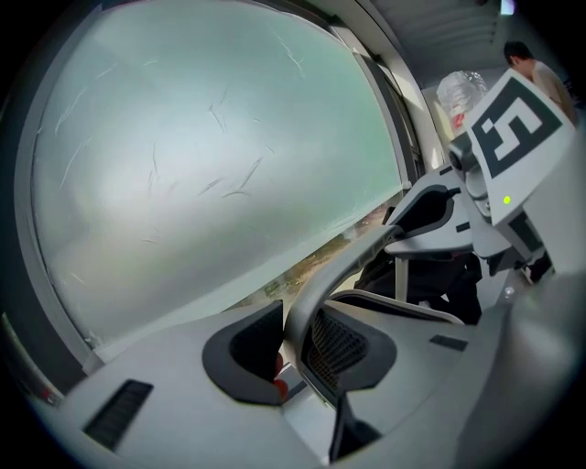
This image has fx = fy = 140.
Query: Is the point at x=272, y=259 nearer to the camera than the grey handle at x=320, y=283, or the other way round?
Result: the grey handle at x=320, y=283
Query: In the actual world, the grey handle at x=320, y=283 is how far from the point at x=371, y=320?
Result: 1.6 inches
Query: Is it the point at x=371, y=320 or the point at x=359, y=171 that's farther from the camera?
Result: the point at x=359, y=171
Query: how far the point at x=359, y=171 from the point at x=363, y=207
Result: 5.7 inches
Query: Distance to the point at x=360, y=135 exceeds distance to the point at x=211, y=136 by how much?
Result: 11.5 inches
